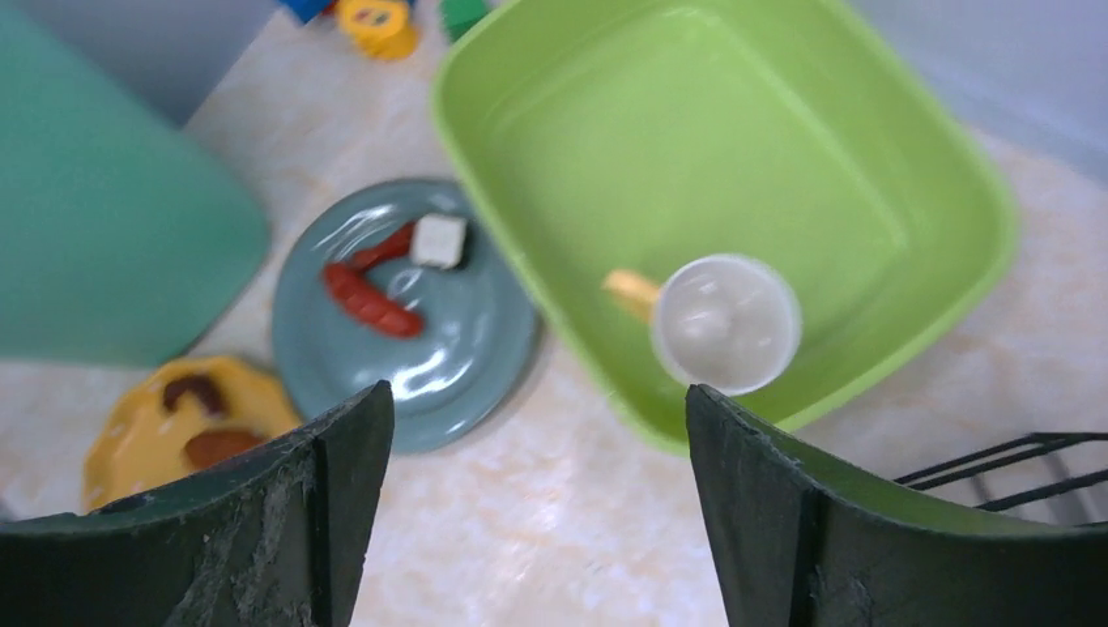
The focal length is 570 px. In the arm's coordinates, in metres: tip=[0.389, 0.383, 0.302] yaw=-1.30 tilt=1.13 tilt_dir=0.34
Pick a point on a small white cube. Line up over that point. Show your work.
Small white cube: at (438, 241)
Spot straight below the gripper: (597, 441)
Gap right in the image ~ -0.117 m
Gap up in the image ~ 0.149 m
Image right, in the arm's axes = (cos(yaw), sin(yaw)) = (cos(-1.30), sin(-1.30)) = (0.267, -0.964)
Image up, in the arm's axes = (-sin(yaw), cos(yaw)) = (0.964, 0.267)
Move = gap right * image right + gap up * image up = -0.117 * (0.267, -0.964) + 0.149 * (0.964, 0.267) = (0.112, 0.153) m
Target = tip + move = (0.389, 0.383) + (0.112, 0.153) = (0.501, 0.536) m
Distance to move = sqrt(0.112**2 + 0.153**2) = 0.190 m
Already lined up (within 0.02 m)? 0.190 >= 0.02, so no
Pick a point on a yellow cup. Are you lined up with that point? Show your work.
Yellow cup: at (727, 323)
Spot straight below the gripper: (597, 441)
Gap right in the image ~ 0.083 m
Gap up in the image ~ 0.065 m
Image right, in the arm's axes = (cos(yaw), sin(yaw)) = (cos(-1.30), sin(-1.30)) = (0.267, -0.964)
Image up, in the arm's axes = (-sin(yaw), cos(yaw)) = (0.964, 0.267)
Move = gap right * image right + gap up * image up = 0.083 * (0.267, -0.964) + 0.065 * (0.964, 0.267) = (0.085, -0.063) m
Target = tip + move = (0.389, 0.383) + (0.085, -0.063) = (0.474, 0.320) m
Distance to move = sqrt(0.085**2 + (-0.063)**2) = 0.106 m
Lined up (within 0.02 m)? 0.106 >= 0.02, so no
